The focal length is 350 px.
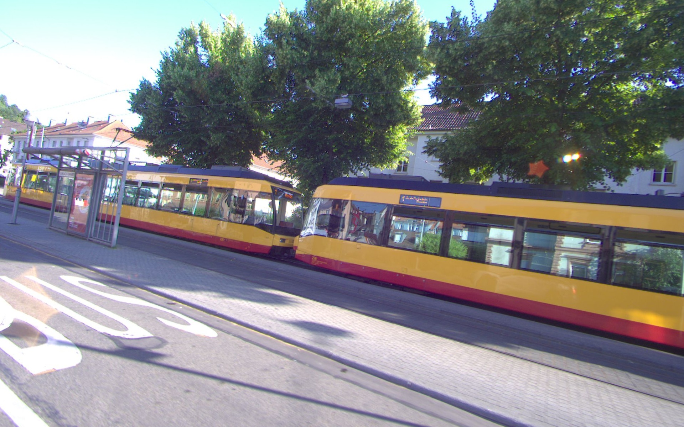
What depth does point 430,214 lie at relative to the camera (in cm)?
1225

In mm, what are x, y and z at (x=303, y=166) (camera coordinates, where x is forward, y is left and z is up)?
(17982, 2058, 2781)

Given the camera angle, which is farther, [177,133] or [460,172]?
[177,133]

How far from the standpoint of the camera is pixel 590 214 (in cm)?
812

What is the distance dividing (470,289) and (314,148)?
1162 cm

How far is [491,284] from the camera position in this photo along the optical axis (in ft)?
29.3

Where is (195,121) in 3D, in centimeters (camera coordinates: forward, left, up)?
(2240, 946, 622)

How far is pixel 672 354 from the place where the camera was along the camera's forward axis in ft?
22.9

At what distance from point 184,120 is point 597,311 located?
69.9 feet

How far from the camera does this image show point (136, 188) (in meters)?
17.6

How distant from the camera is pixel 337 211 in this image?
11608 millimetres

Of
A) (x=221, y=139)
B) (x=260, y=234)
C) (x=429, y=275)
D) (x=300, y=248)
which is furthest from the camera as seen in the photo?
(x=221, y=139)

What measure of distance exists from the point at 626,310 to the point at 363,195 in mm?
7019

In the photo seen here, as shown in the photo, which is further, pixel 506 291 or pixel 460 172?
pixel 460 172

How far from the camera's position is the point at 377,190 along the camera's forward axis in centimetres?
1092

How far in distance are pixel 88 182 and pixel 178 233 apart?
16.9ft

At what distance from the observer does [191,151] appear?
23.6 metres

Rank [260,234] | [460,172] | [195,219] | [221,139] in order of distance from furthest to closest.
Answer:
[221,139] → [460,172] → [195,219] → [260,234]

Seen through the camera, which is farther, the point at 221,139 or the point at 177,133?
the point at 177,133

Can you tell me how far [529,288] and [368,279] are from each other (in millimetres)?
4485

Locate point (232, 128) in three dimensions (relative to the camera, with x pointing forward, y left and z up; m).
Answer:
(21.79, 6.91, 5.66)

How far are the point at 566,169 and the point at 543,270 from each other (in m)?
6.42

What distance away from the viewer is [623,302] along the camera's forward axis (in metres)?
7.58
